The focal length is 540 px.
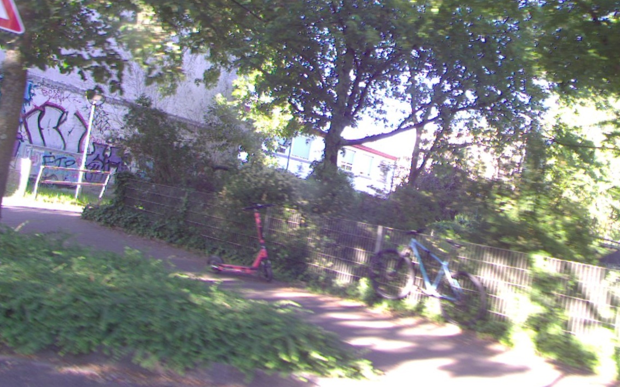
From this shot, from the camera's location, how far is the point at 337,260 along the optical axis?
9473 mm

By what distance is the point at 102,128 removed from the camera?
2361 centimetres

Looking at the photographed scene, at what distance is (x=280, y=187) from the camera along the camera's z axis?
9.95 m

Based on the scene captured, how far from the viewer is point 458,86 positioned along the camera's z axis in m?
14.1

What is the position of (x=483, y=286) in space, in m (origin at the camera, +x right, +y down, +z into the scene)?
(2.38, 1.22, 7.17)

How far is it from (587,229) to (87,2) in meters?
7.31

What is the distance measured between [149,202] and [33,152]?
10119mm

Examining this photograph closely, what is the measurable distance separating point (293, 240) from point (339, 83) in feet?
28.6

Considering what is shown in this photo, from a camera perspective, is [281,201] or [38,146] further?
[38,146]

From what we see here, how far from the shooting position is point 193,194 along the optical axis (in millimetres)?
11579

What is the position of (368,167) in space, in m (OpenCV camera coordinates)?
(5.84, -2.45, 53.44)

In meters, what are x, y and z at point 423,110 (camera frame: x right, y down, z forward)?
(3.85, -2.68, 17.94)

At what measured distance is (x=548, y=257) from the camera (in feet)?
21.2

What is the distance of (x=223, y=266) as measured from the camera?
350 inches

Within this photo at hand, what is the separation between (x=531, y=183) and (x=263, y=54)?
605 cm

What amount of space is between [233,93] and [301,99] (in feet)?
37.9

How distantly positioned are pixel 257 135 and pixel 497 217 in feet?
65.4

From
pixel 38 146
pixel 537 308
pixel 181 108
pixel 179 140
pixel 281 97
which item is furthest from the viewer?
pixel 181 108

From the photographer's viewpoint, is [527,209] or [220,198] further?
[220,198]

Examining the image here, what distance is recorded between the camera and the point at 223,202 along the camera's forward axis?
10710 mm

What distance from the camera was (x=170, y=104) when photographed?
2578 centimetres

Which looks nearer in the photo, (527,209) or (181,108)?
(527,209)

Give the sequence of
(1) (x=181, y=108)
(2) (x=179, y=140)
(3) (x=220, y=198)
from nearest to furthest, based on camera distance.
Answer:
(3) (x=220, y=198) < (2) (x=179, y=140) < (1) (x=181, y=108)
